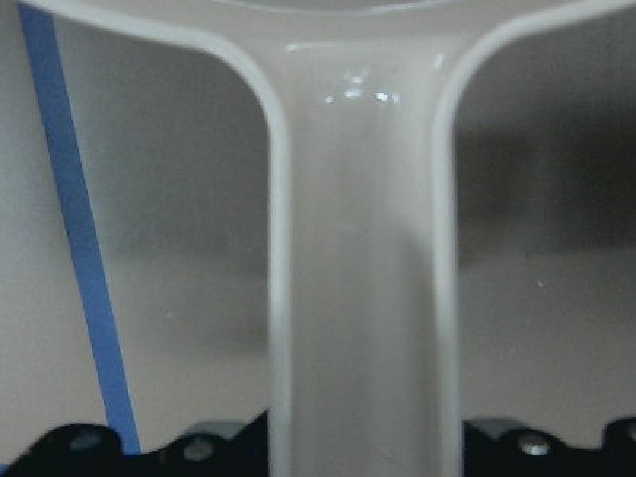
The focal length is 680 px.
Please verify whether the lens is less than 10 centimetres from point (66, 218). No
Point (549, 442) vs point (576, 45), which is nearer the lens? Point (549, 442) sits closer.
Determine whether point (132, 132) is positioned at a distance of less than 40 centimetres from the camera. Yes
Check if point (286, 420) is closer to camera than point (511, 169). Yes
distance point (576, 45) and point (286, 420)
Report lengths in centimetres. Around 12.8 centimetres.
